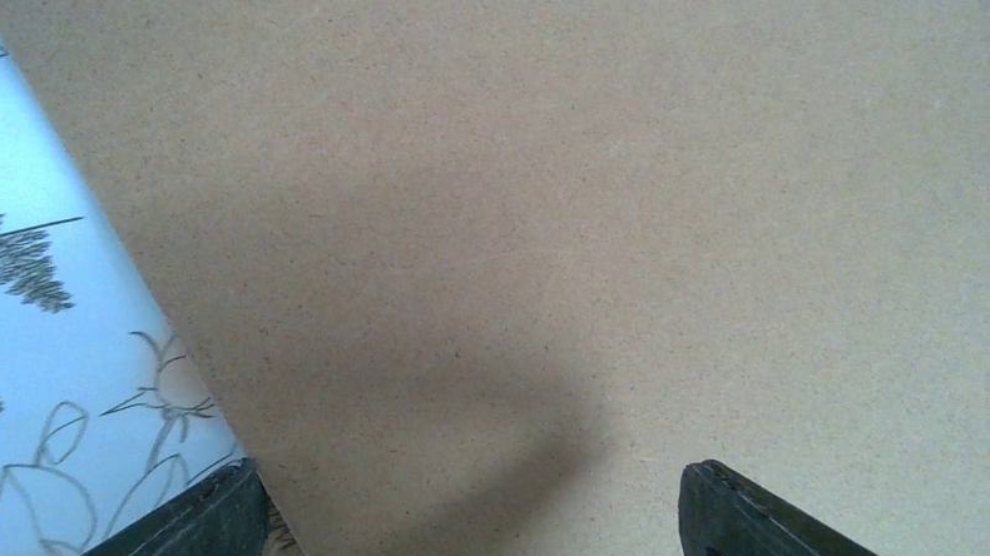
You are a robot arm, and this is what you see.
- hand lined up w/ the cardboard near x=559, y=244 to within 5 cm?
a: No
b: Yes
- b
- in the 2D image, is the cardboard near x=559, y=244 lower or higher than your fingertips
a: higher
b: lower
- a
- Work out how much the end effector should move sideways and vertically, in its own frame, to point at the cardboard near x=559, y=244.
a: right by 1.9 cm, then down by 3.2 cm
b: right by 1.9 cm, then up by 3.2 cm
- b
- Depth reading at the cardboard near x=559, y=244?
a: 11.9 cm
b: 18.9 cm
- a
